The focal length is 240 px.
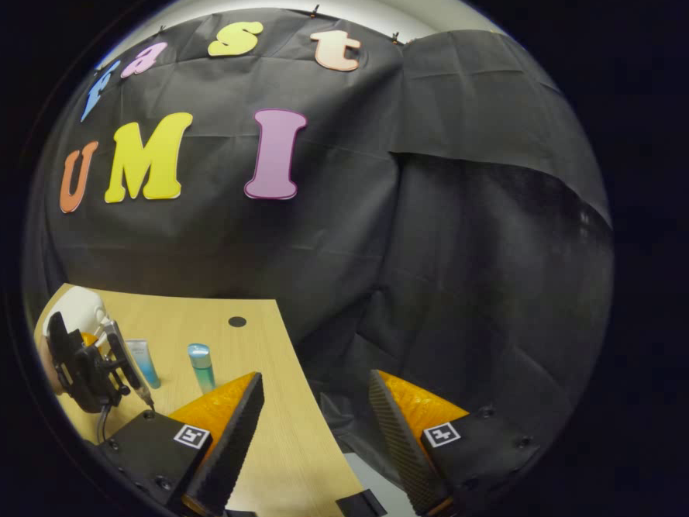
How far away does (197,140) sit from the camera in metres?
0.496

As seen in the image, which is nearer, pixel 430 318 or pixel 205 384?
pixel 205 384

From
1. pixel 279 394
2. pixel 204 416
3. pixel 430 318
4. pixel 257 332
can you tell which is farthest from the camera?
pixel 430 318

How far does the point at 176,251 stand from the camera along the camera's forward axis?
1.927 feet

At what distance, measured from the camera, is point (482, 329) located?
59.4cm

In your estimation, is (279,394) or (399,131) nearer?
(279,394)

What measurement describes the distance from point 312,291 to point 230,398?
0.756 metres

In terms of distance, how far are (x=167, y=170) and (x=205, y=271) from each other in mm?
403

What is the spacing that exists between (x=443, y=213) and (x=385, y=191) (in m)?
0.240

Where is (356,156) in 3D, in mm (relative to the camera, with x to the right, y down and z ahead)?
(51, -409, 754)

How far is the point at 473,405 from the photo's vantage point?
532mm

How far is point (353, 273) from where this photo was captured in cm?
89.2

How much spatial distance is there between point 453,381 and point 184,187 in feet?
3.679

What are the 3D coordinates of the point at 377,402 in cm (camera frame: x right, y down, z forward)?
(2.3, 9.5, 11.3)

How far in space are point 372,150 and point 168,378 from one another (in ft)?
3.213

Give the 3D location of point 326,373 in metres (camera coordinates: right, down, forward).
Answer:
(-0.074, 0.630, 1.017)

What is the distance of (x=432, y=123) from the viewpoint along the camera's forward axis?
0.661m

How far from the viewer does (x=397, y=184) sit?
860 millimetres

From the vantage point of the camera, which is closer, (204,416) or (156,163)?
(204,416)

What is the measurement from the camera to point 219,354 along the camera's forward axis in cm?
43.1

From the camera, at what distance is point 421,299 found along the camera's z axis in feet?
2.549

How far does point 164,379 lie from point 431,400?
490mm

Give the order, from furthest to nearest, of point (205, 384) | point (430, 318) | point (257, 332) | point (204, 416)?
point (430, 318), point (257, 332), point (205, 384), point (204, 416)
